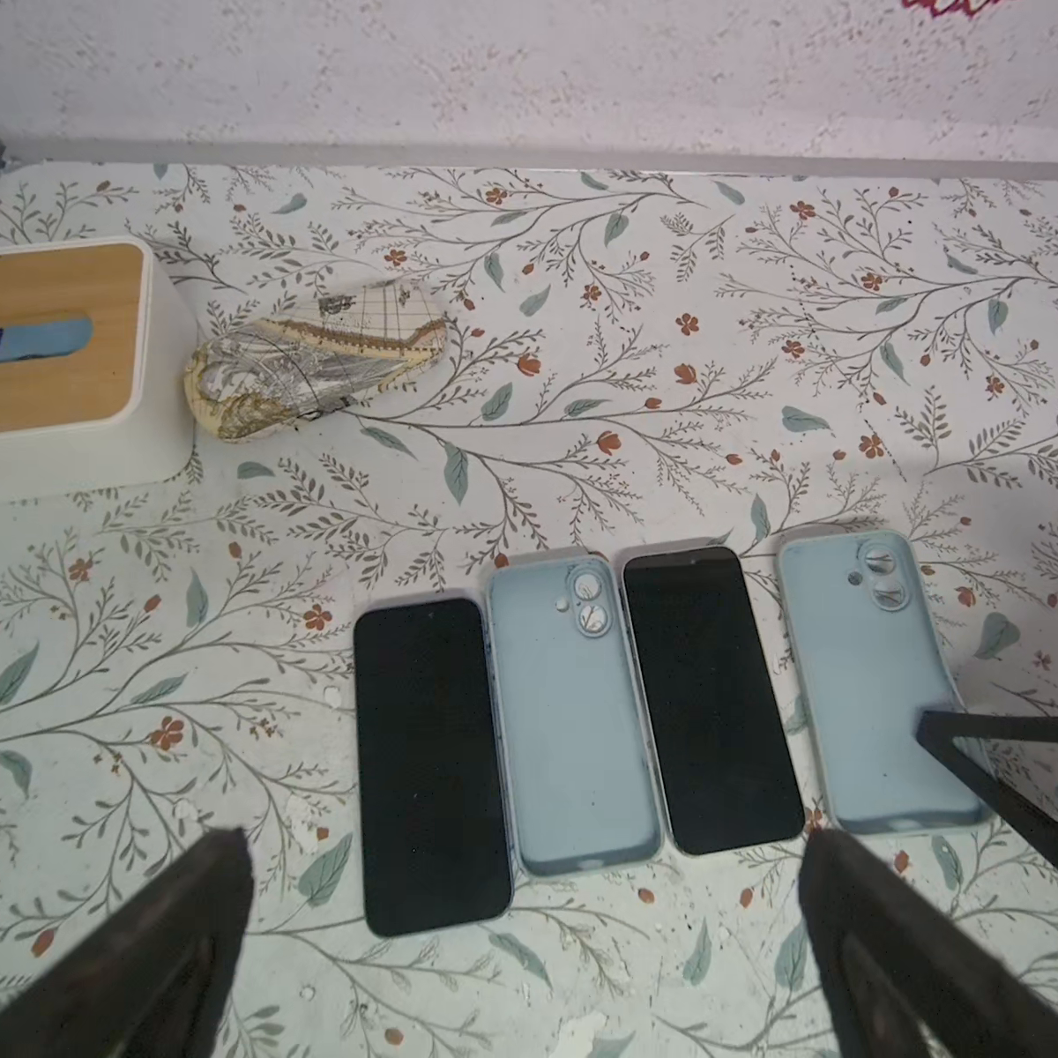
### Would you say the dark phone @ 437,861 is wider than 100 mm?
no

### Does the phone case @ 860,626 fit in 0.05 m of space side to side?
no

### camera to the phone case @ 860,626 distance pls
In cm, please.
about 34 cm

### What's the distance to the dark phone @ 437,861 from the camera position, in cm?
about 28 cm

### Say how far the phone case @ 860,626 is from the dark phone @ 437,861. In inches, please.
about 10 in

